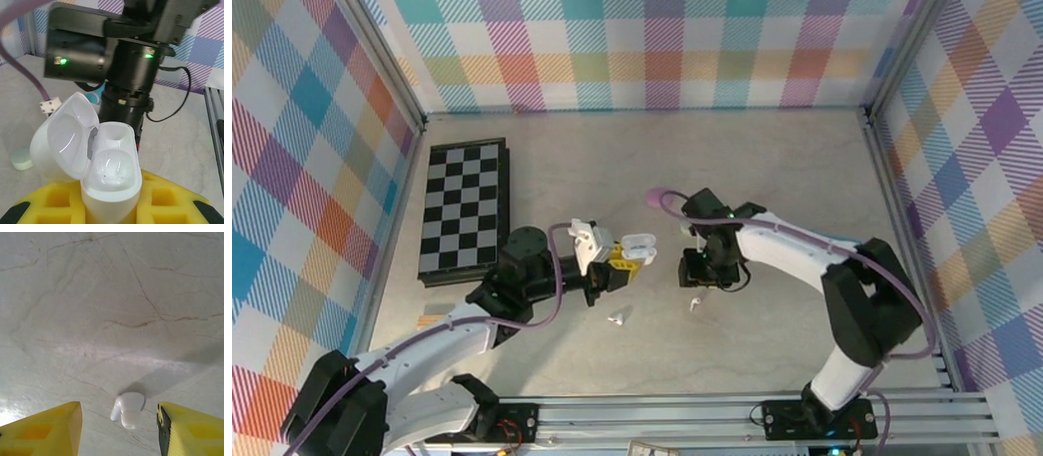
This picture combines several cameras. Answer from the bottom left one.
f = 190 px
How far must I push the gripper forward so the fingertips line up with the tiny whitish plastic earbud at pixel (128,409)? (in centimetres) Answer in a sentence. The remaining forward travel before the fingers are even with the tiny whitish plastic earbud at pixel (128,409) is 2.5 centimetres.
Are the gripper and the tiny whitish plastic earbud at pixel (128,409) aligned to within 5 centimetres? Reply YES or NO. YES.
